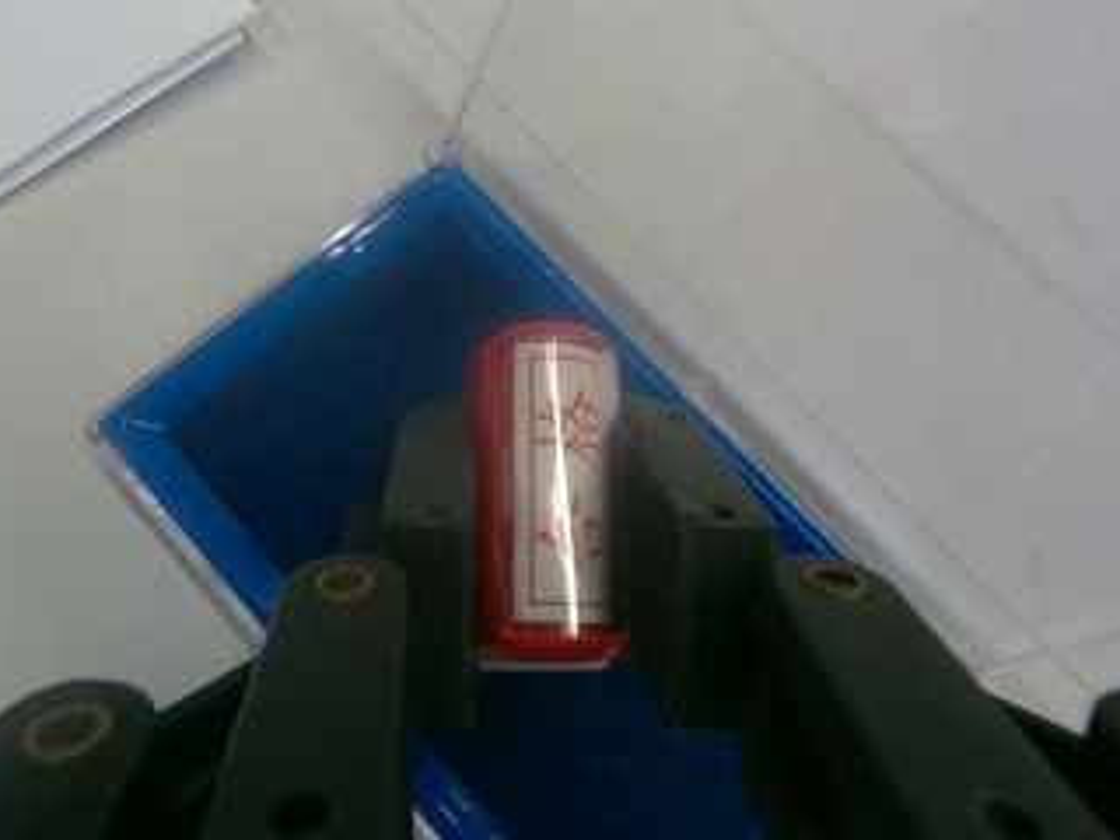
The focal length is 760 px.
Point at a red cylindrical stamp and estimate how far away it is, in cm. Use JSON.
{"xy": [544, 369], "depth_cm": 9.5}
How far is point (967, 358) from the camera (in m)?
0.165
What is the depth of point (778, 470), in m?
0.156
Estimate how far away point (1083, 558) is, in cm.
15.6
